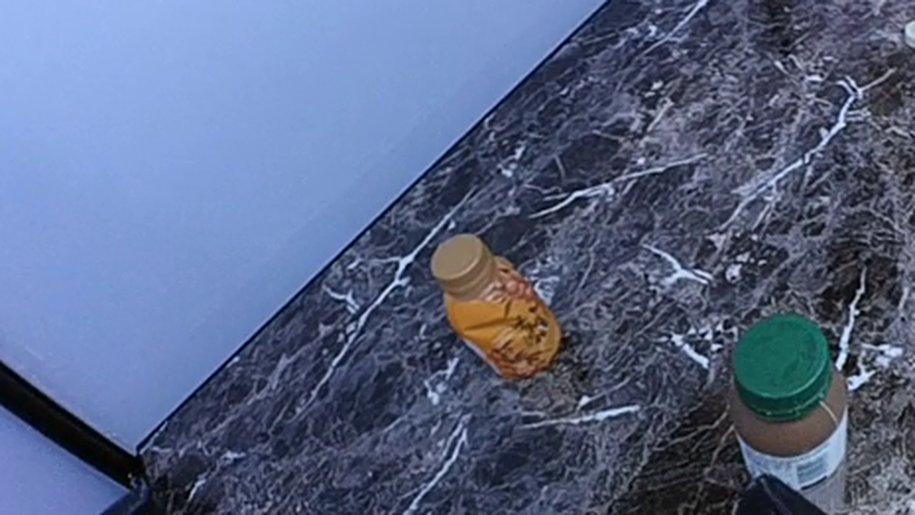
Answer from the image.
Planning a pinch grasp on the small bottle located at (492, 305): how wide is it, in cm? 6.1 cm
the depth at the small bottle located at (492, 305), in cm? I'd estimate 44.5 cm.
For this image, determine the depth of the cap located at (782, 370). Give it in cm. I'd say 22.5 cm.
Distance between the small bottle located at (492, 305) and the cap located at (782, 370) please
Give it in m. About 0.239 m, straight-line.
